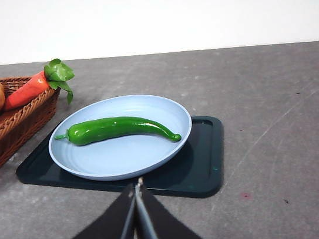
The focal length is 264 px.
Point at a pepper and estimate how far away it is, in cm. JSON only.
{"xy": [116, 128], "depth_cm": 38.0}
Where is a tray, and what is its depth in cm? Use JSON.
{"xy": [201, 170], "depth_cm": 31.2}
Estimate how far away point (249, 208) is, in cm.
26.2
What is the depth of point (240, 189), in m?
0.285
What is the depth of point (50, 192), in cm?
32.6
